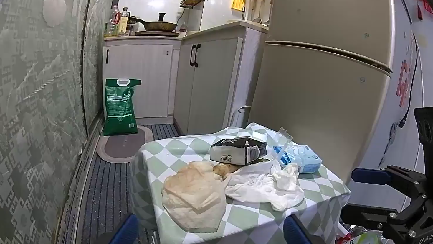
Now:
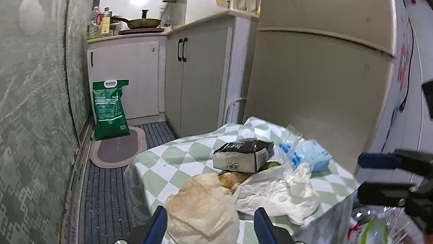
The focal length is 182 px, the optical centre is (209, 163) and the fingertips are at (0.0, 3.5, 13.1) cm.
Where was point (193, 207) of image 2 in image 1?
[186, 185]
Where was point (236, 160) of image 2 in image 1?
[229, 153]
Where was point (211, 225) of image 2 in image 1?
[200, 200]
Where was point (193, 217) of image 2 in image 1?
[186, 192]
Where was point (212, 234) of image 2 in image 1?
[200, 208]
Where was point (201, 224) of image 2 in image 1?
[192, 199]
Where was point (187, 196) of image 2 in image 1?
[183, 176]
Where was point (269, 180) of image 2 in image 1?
[258, 173]
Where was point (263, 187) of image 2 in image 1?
[251, 178]
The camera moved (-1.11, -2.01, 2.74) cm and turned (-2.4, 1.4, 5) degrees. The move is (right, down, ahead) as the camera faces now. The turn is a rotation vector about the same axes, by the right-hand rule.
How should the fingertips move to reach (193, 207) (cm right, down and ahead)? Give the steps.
Match in image 1: (186, 185)
Lens distortion: small
Corrected for the turn = (186, 185) rotated by (2.4, -1.4, -5) degrees = (183, 179)
Parallax in y = 179 - 207 = -28 px
Pixels from centre = 179 - 163 = 16 px
Depth = (focal length × move down - pixels from centre × move ahead) / parallax = (182 × (-2.01) - 16 × 2.74) / (-28) = (-365.82 - 43.84) / (-28) = -409.66 / (-28) = 14.6 cm
Right of the camera = (x - centre x) × depth / focal length = (193 - 209) × 14.6 / 182 = -1.3 cm
Down from the camera = (y - centre y) × depth / focal length = (207 - 163) × 14.6 / 182 = 3.5 cm
From the fingertips = (right, down, depth) - fingertips = (-1.3, 3.5, 14.6) - (0.0, 3.5, 13.1) = (-1.3, 0.0, 1.5) cm
Between the fingers? maybe
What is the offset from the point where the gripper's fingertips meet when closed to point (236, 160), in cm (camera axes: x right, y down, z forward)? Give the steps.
Match in image 1: (229, 153)
Lens distortion: small
Corrected for the turn = (229, 153) rotated by (2.4, -1.4, -5) degrees = (223, 144)
Parallax in y = 144 - 160 = -16 px
Pixels from centre = 144 - 163 = -19 px
Depth = (focal length × move down - pixels from centre × move ahead) / parallax = (182 × (-2.01) - (-19) × 2.74) / (-16) = (-365.82 - (-52.06)) / (-16) = -313.76 / (-16) = 19.6 cm
Right of the camera = (x - centre x) × depth / focal length = (236 - 209) × 19.6 / 182 = 2.9 cm
Down from the camera = (y - centre y) × depth / focal length = (160 - 163) × 19.6 / 182 = -0.3 cm
From the fingertips = (right, down, depth) - fingertips = (2.9, -0.3, 19.6) - (0.0, 3.5, 13.1) = (2.9, -3.8, 6.5) cm
Between the fingers? no
